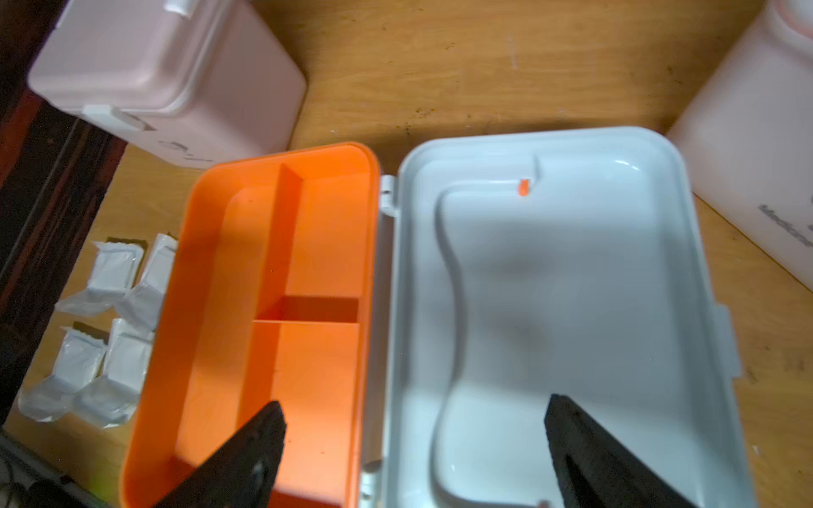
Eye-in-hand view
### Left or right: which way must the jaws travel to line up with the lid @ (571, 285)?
right

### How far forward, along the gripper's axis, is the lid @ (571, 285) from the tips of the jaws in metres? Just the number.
0.075

